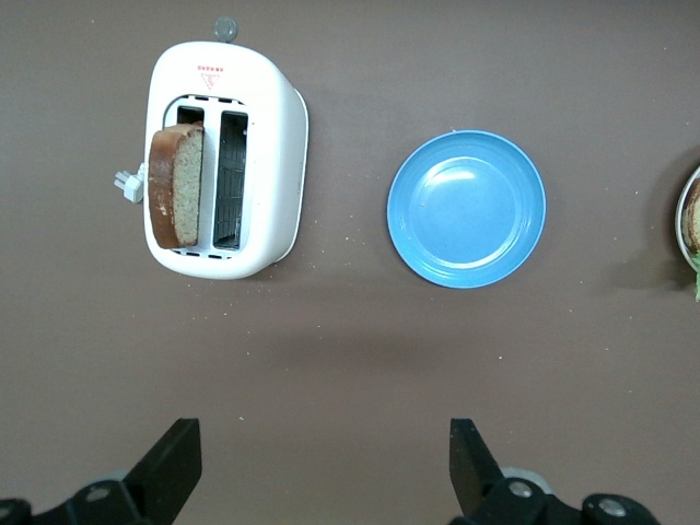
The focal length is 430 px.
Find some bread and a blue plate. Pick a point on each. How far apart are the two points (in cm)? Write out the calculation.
Bread: pixel (176, 144), depth ≈ 33.4 cm
Blue plate: pixel (467, 205), depth ≈ 55.0 cm
Gap across the image ≈ 28.8 cm
Depth gap = 55.0 - 33.4 = 21.6 cm
Distance = √(gap across the image² + depth gap²) = √(28.8² + 21.6²) = 36.0 cm
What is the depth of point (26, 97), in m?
0.547
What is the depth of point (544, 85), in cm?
52.9
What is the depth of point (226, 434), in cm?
62.1
